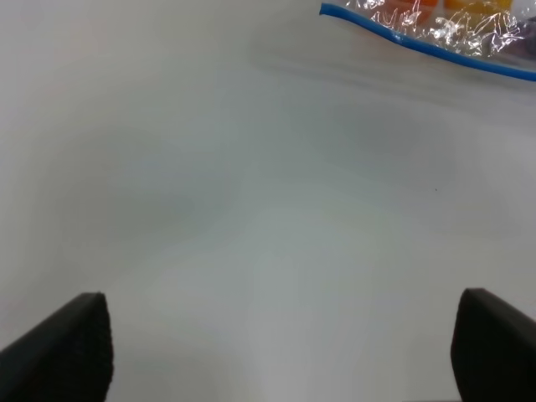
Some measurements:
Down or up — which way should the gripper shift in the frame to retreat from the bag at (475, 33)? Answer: down
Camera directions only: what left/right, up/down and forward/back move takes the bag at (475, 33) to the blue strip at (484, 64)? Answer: right 0.8 centimetres / down 2.9 centimetres / back 0.1 centimetres
